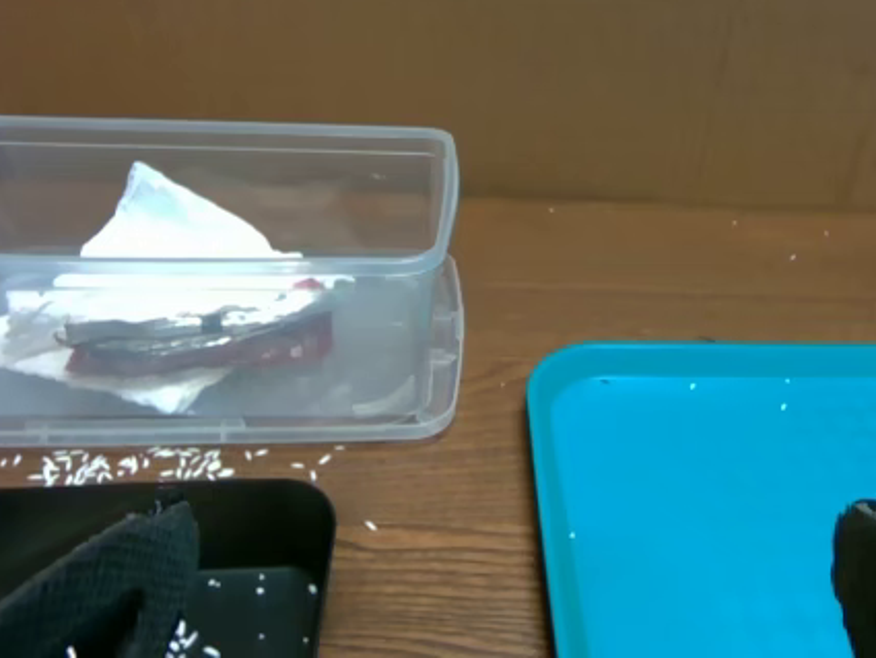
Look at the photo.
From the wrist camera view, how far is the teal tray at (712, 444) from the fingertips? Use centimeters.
about 27.8 centimeters
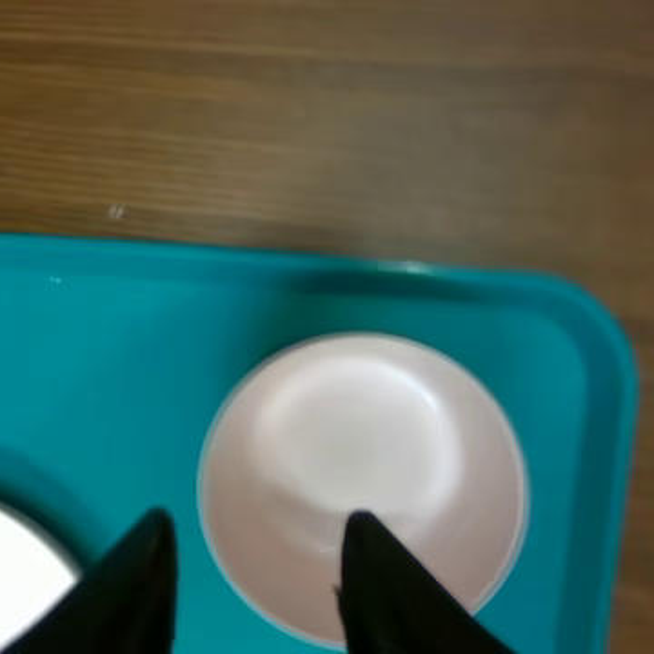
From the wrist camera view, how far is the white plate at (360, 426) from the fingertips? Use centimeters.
about 16.6 centimeters
